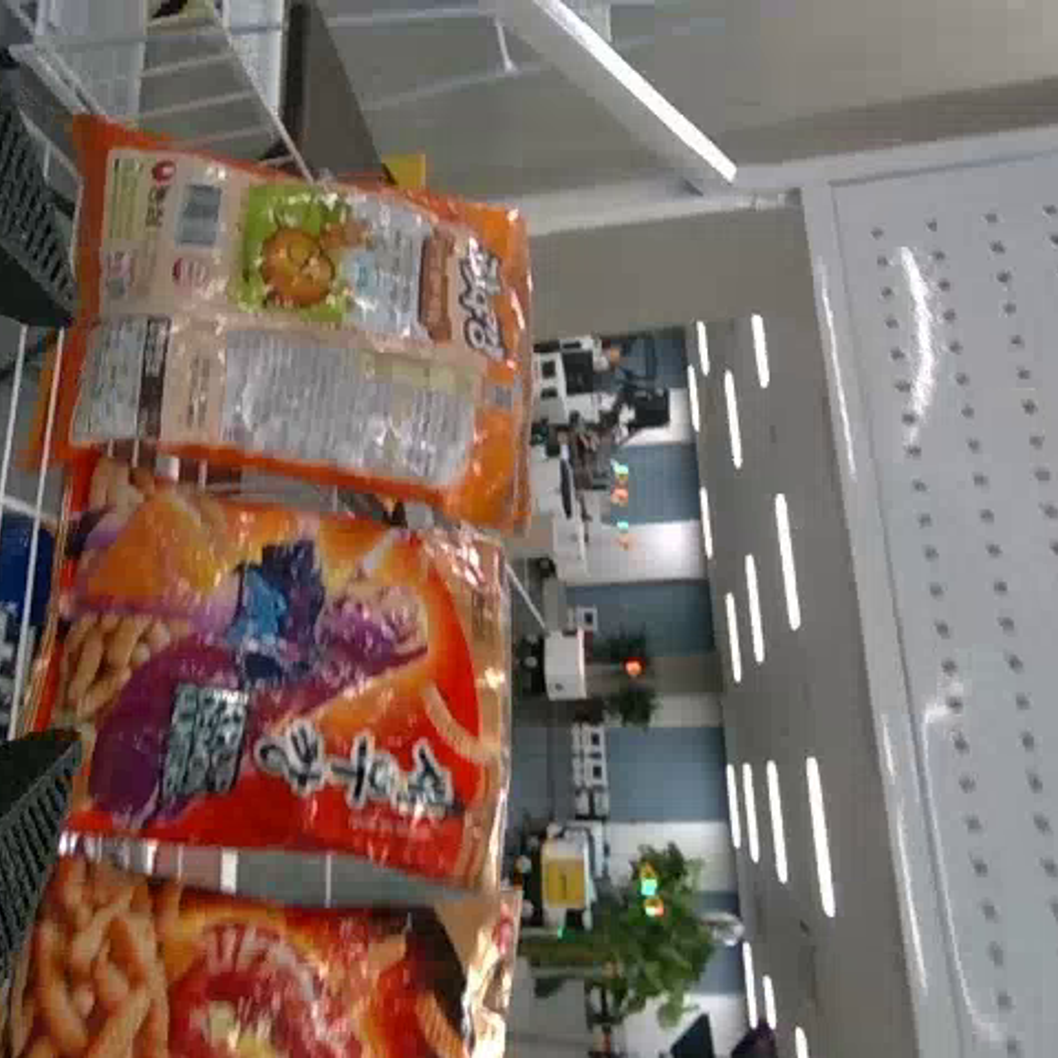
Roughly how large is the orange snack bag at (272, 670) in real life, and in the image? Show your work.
True span ≈ 19.9 cm
Edges: (54, 639), (508, 704)
Span in the image = √((508 - 54)² + (704 - 639)²) = 459 px
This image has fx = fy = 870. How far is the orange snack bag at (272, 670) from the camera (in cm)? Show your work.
Depth = focal length · true span / span in the image = 870 · 19.9 / 459 = 37.7 cm
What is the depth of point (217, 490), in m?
0.392
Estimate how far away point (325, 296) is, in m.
0.381
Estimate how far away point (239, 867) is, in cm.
36.3
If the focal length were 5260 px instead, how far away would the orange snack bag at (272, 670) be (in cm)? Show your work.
Depth = focal length · true span / span in the image = 5260 · 19.9 / 459 = 228.0 cm
